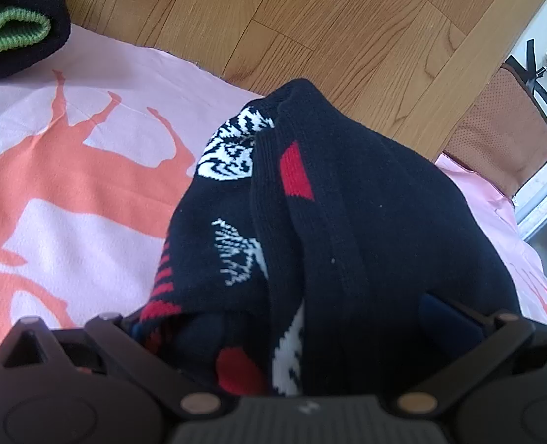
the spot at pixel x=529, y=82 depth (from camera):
45.8 centimeters
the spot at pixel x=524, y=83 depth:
45.9 centimeters
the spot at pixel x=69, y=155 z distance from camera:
15.7 centimeters
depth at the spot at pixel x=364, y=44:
38.7 centimeters
